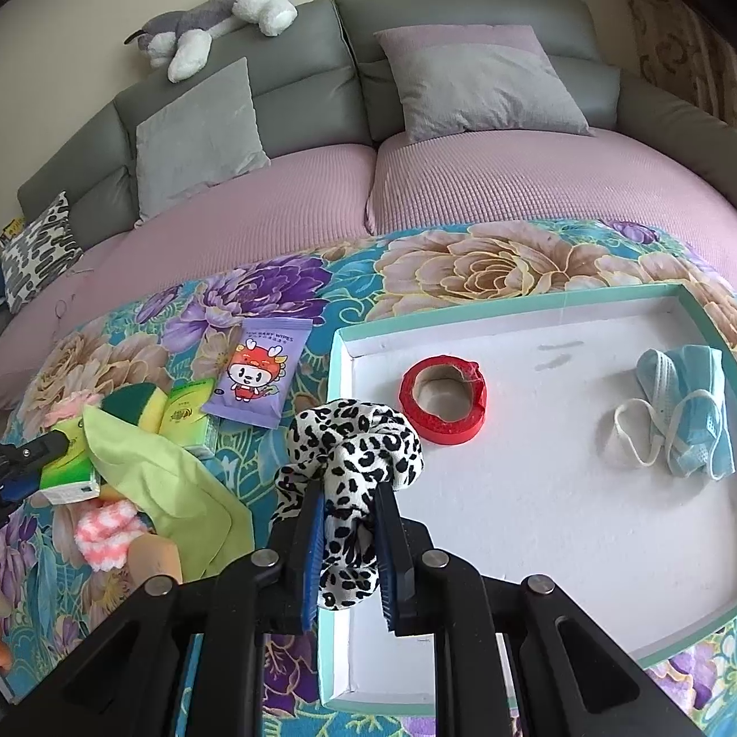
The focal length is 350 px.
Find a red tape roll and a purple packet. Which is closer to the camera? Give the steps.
Red tape roll: pixel (431, 428), depth ≈ 19.2 cm
Purple packet: pixel (251, 387), depth ≈ 24.4 cm
Comparison: 19.2 < 24.4
Closer to the camera: red tape roll
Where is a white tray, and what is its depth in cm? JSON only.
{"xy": [516, 487], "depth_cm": 17.2}
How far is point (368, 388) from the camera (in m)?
0.240
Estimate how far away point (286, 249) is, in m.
0.413
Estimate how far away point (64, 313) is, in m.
0.617
